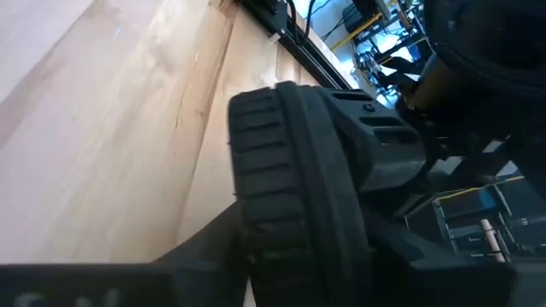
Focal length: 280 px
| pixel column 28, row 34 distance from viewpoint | 7.7 in |
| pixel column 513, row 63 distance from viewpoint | 4.4 in |
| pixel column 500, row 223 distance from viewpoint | 101.5 in |
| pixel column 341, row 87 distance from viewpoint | 25.2 in |
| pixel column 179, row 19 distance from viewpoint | 12.7 in |
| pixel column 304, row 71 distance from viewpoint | 21.3 in |
